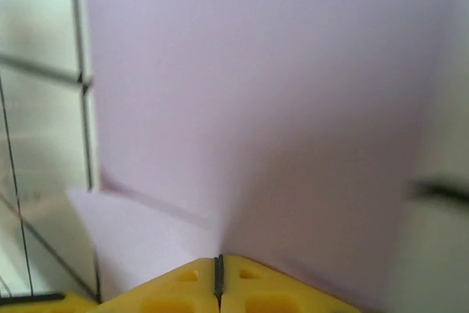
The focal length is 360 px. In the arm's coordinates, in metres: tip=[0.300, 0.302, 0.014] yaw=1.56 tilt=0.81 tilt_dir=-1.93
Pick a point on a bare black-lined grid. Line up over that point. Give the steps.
Bare black-lined grid: at (47, 73)
Where the gripper would land: (230, 271)
Error right in the image ≈ -0.101 m
Error up in the image ≈ 0.052 m
Image right, in the arm's axes = (cos(yaw), sin(yaw)) = (cos(1.56), sin(1.56)) = (0.011, 1.000)
Image up, in the arm's axes = (-sin(yaw), cos(yaw)) = (-1.000, 0.011)
Move = error right × image right + error up × image up = -0.101 × (0.011, 1.000) + 0.052 × (-1.000, 0.011) = (-0.053, -0.100) m
Goal = tip + move = (0.300, 0.302) + (-0.053, -0.100) = (0.247, 0.202) m
Distance to move = √((-0.053)² + (-0.100)²) = 0.113 m
Lined up already (within 0.02 m)? 0.113 ≥ 0.02, so no
